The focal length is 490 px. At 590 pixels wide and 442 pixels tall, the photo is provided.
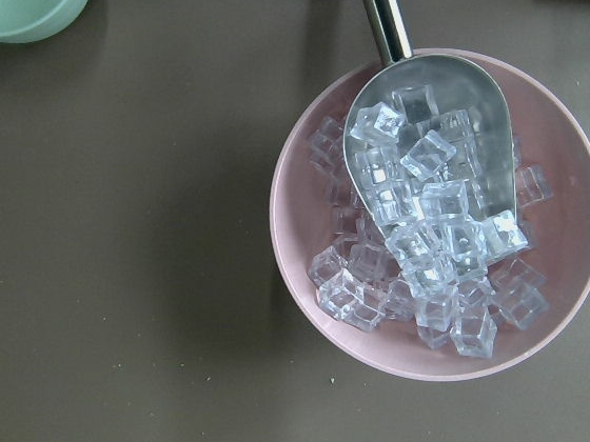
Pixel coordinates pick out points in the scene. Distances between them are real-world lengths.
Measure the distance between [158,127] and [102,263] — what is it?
0.120 m

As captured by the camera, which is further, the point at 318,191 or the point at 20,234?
the point at 20,234

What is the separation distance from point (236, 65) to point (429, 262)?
0.223 meters

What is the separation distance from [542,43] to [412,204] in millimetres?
204

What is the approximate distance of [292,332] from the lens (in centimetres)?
38.9

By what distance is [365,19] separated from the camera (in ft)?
1.290

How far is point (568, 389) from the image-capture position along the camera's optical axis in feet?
1.247

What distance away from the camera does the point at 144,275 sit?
1.293 feet

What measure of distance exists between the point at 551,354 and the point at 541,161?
0.513ft

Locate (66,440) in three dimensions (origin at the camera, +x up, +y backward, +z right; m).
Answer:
(-0.177, -0.392, -0.184)

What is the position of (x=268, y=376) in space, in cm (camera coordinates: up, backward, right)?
(-12.3, -38.8, -2.1)

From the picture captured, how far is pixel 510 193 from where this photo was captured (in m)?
0.297

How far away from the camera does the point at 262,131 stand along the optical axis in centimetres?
39.4

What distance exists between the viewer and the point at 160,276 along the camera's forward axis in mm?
394

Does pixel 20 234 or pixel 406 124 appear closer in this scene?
pixel 406 124

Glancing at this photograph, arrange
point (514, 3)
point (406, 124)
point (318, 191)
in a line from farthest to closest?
point (514, 3), point (318, 191), point (406, 124)

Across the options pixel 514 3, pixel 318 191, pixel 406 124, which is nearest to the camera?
pixel 406 124

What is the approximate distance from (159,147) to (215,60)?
0.085m

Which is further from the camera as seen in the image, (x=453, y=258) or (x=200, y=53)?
(x=200, y=53)

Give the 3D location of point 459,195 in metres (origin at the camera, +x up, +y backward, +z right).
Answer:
(0.015, -0.284, 0.096)

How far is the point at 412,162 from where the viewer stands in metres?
0.295

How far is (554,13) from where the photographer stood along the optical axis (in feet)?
1.272

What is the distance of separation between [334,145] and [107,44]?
219mm
